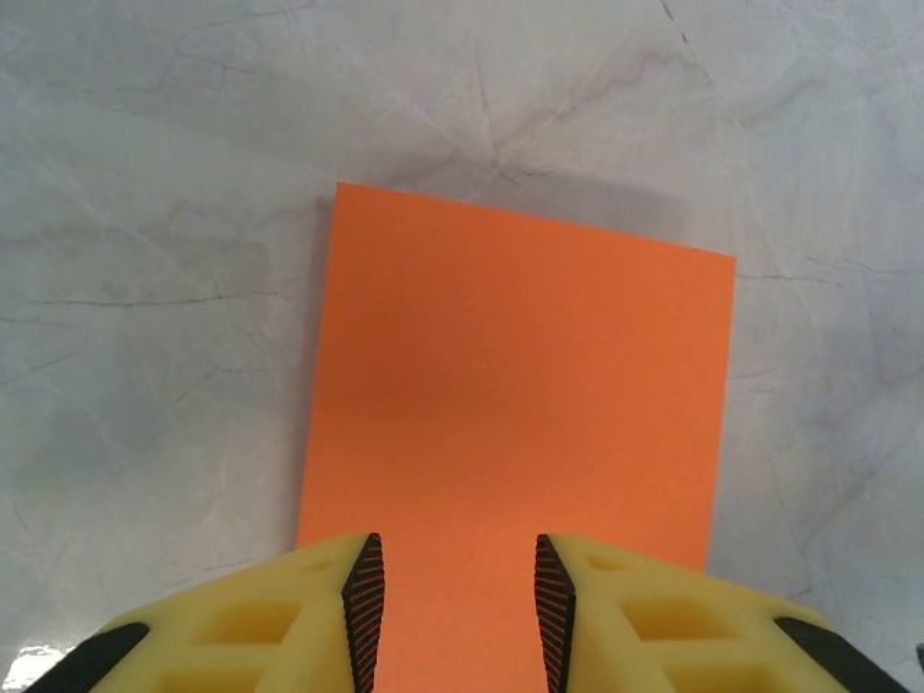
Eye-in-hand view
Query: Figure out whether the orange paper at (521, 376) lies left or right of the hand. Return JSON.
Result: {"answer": "right"}
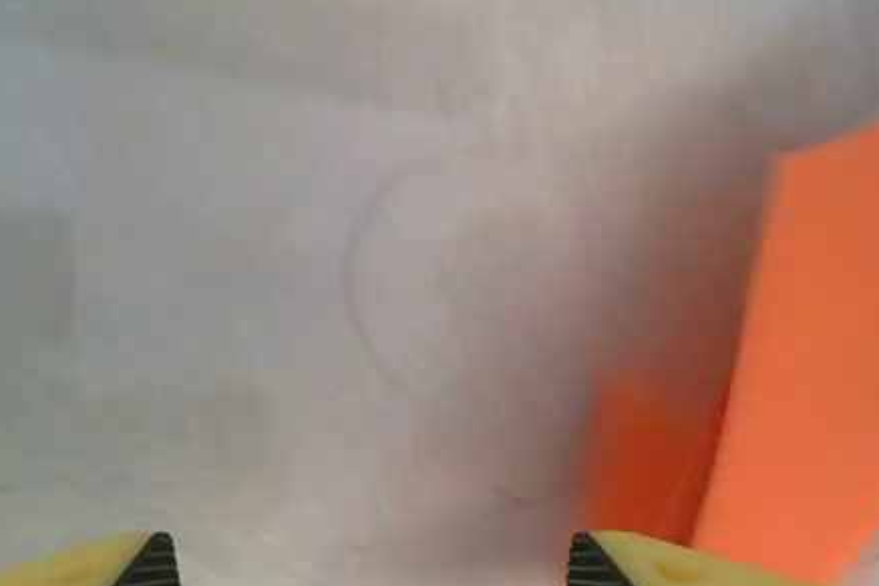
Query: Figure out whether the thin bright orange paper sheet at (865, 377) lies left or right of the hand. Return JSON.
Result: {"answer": "right"}
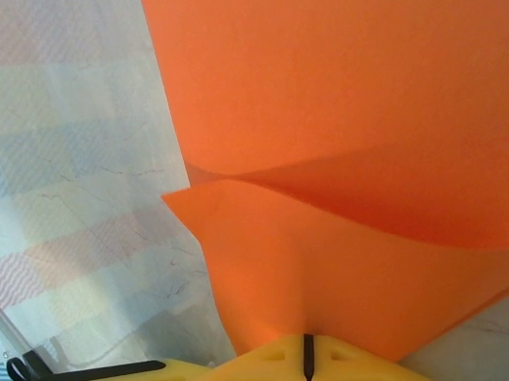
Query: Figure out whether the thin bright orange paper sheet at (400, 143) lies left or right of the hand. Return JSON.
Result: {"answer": "right"}
